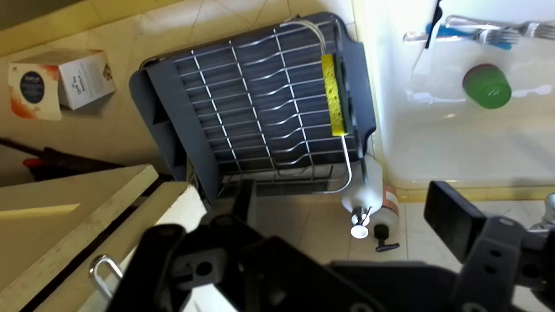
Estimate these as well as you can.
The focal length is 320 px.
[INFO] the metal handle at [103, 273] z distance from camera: 24.7 centimeters.
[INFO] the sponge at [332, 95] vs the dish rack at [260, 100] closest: The sponge.
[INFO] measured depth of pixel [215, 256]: 11.2 centimeters.
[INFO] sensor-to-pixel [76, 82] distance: 66.4 centimeters.
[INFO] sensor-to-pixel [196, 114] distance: 67.9 centimeters.
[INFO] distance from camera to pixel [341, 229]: 68.3 centimeters.
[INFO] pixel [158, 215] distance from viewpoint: 33.2 centimeters.
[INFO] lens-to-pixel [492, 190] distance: 66.3 centimeters.
